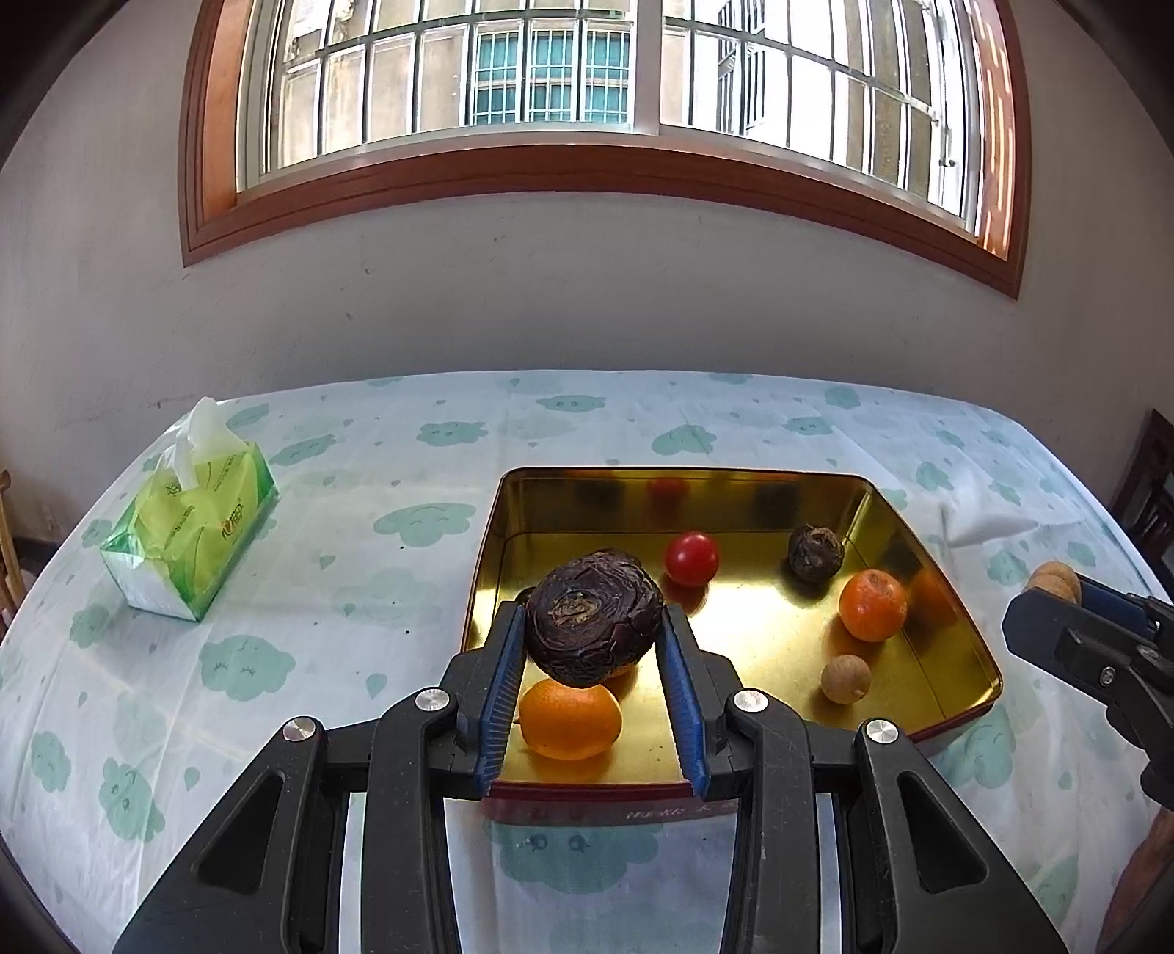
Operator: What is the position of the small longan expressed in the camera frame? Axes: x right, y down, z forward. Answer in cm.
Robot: (11.7, 8.3, 17.1)
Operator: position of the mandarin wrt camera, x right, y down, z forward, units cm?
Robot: (-0.8, 8.1, 15.2)
